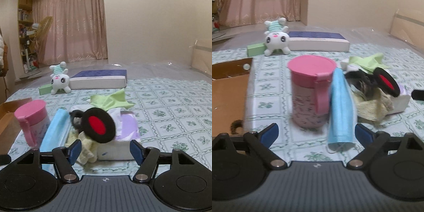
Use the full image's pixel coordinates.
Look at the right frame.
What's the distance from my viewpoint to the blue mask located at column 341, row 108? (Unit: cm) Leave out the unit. 25.3
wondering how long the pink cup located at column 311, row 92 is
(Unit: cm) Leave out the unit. 15.7
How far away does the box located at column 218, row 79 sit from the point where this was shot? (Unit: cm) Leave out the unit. 40.6
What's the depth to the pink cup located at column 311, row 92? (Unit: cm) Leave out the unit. 23.2
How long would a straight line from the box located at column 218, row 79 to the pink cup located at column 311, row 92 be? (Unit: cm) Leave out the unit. 40.6
